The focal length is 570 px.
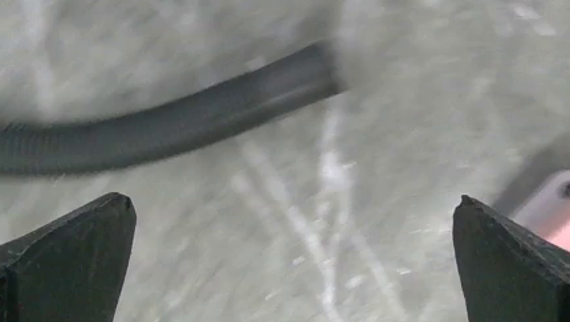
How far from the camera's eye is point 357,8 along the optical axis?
254mm

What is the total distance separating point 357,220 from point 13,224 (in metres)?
0.17

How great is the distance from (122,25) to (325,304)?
163mm

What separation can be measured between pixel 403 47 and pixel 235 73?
7.8 centimetres

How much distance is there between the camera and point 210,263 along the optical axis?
0.926 feet

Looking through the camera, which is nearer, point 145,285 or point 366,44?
point 366,44

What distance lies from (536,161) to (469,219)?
0.15 m

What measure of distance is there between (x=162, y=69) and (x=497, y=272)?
0.634 feet

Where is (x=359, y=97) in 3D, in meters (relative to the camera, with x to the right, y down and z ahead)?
(0.035, -0.029, 0.262)

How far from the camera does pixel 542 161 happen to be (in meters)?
0.26

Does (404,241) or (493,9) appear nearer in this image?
(493,9)

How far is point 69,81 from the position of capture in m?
0.27

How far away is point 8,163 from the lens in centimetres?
25.5

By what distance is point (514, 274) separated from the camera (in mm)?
101

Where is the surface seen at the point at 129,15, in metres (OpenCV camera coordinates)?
(-0.070, -0.067, 0.261)

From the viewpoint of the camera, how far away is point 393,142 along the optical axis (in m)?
0.27

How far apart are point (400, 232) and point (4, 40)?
0.20 meters

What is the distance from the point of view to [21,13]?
0.26 metres

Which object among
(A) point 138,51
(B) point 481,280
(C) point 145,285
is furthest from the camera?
(C) point 145,285

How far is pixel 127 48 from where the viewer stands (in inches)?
10.41

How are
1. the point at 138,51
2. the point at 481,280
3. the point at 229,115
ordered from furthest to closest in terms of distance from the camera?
the point at 138,51, the point at 229,115, the point at 481,280

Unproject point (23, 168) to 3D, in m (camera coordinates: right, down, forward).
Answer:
(-0.114, 0.003, 0.256)

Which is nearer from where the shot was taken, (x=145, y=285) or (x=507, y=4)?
(x=507, y=4)
